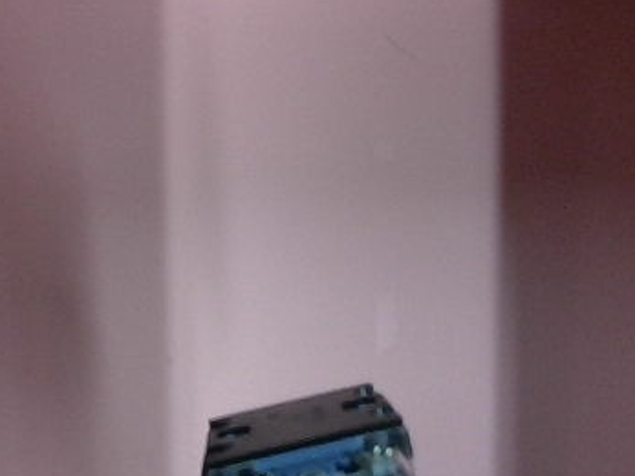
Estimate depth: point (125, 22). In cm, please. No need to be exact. That's 24 centimetres.
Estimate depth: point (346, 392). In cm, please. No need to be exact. That's 15 centimetres.
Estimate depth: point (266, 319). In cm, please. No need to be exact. That's 25 centimetres.
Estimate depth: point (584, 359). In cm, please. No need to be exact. That's 26 centimetres.
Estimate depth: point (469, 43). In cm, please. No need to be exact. That's 25 centimetres.
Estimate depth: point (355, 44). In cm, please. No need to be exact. That's 25 centimetres.
